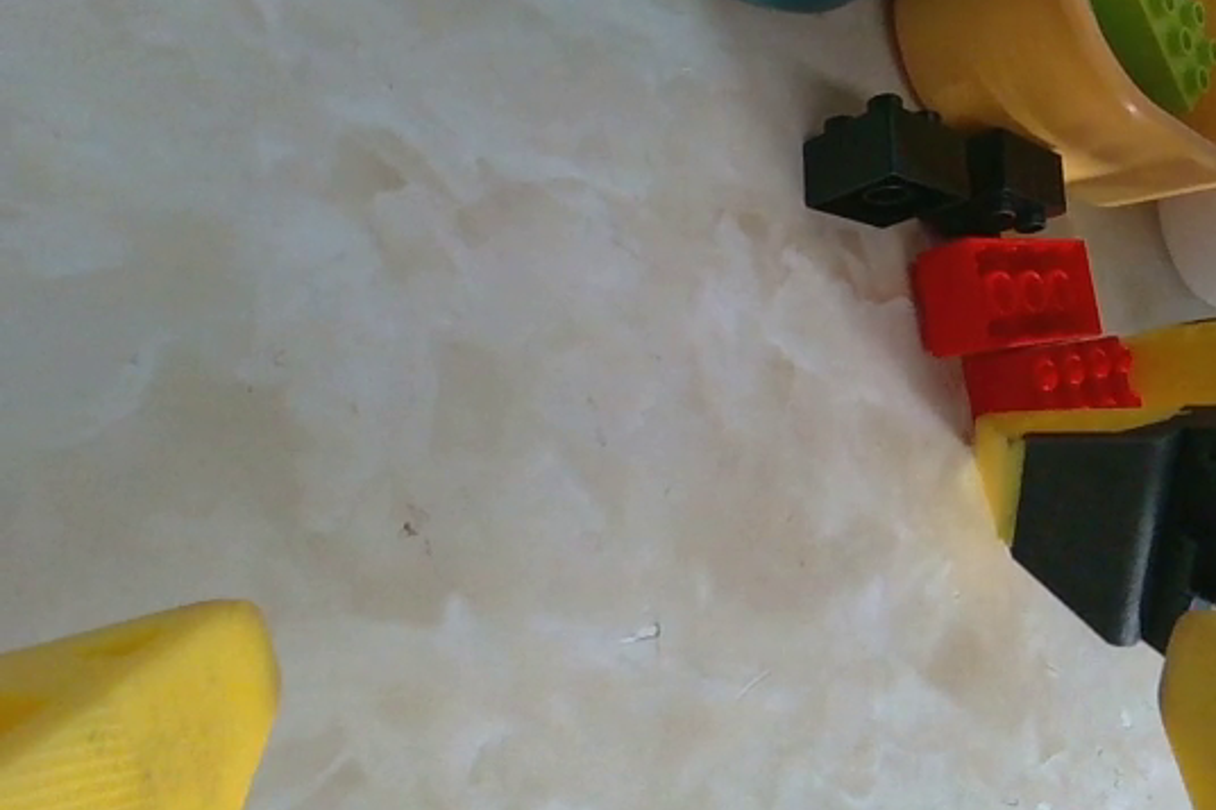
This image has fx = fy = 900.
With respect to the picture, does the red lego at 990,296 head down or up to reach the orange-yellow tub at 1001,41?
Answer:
up
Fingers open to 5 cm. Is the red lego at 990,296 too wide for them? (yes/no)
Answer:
no
